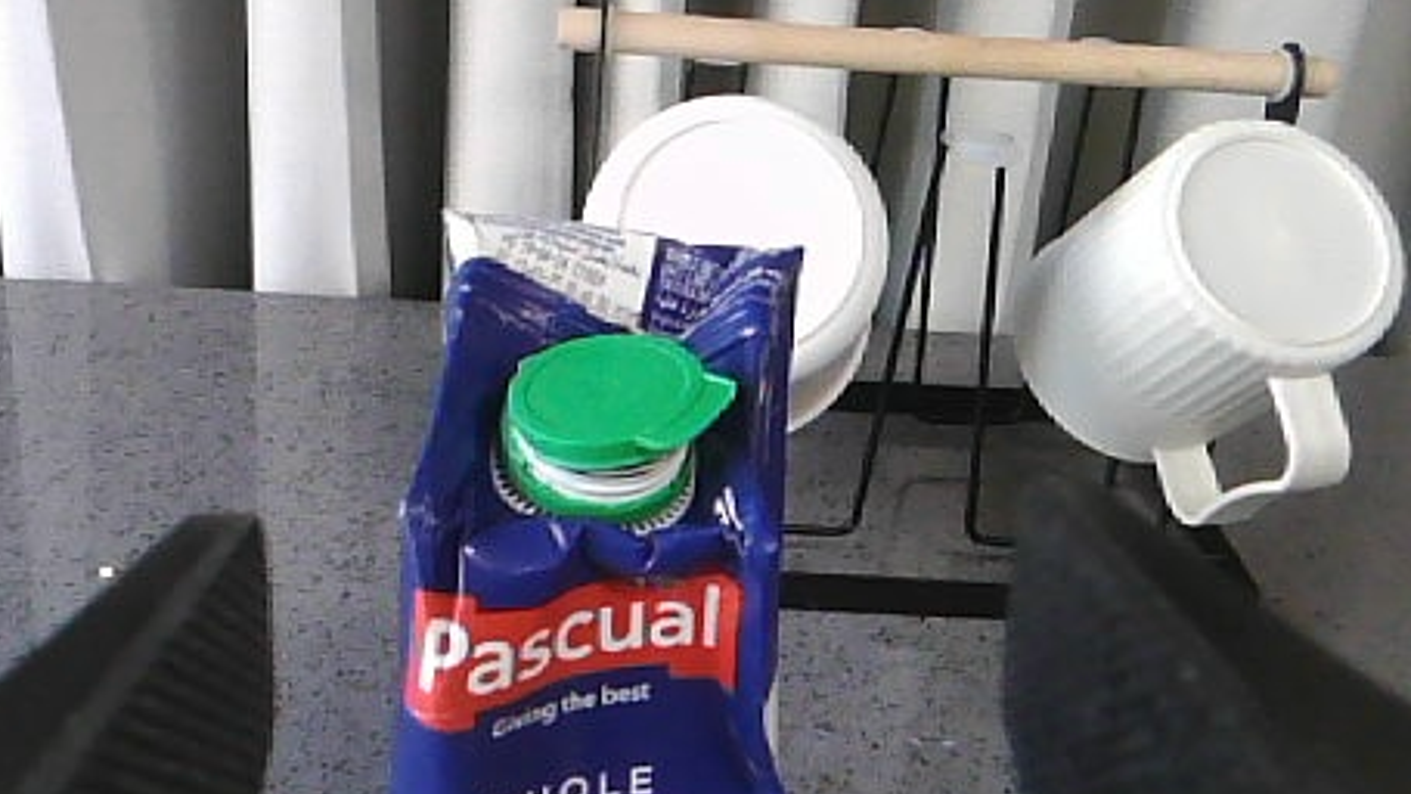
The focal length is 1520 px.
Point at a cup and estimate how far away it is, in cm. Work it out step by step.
Location: (1238, 271)
Opposite edges: (1092, 446), (1385, 206)
Span in pixels = √((1385 − 1092)² + (446 − 206)²) = 379 px
Actual span ≈ 11.4 cm
Distance from the camera = focal length × actual span ÷ span in pixels = 1520 × 11.4 ÷ 379 = 45.7 cm
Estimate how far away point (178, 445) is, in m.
0.56
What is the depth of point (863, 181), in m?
0.42
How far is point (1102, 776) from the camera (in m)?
0.10
